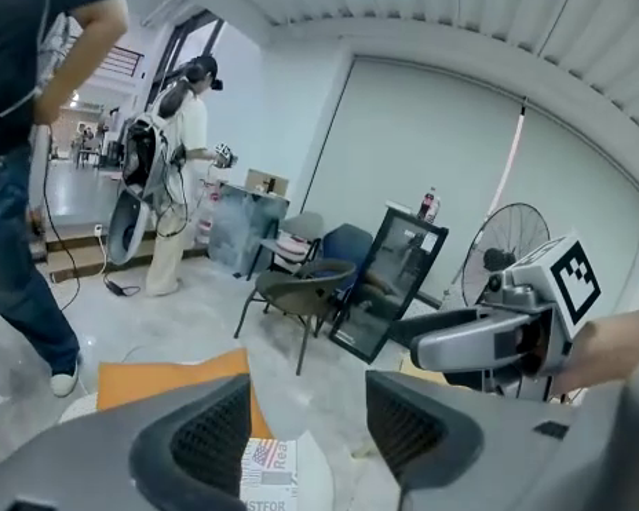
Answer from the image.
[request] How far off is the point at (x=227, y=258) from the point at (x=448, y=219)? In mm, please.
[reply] 2040 millimetres
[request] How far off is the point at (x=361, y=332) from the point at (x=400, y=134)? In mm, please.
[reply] 1775 millimetres
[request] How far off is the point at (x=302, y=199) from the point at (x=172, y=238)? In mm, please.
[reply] 1414 millimetres
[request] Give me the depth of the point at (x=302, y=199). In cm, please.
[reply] 223.1 centimetres
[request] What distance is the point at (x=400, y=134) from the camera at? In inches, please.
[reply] 69.5 inches
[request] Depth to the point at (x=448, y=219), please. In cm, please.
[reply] 169.0 centimetres
